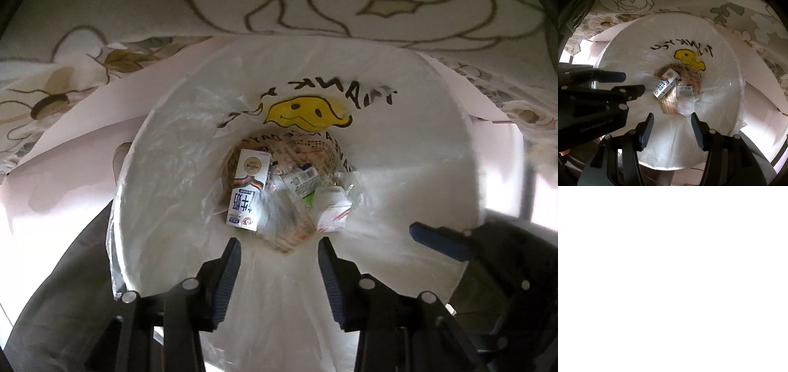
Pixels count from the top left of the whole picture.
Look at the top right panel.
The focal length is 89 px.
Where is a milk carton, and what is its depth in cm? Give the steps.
Location: (667, 84)
Opposite edges: (654, 95), (676, 71)
Apparent size = √((676 - 654)² + (95 - 71)²) = 33 px
Physical size ≈ 12.3 cm
Distance = focal length × physical size / apparent size = 89 × 12.3 / 33 = 33.2 cm
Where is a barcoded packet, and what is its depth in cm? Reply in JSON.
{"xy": [684, 89], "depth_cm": 31.6}
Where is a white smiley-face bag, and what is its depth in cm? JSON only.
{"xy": [673, 150], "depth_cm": 14.7}
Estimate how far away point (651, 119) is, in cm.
10.6
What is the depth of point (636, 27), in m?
0.110
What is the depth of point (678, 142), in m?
0.169
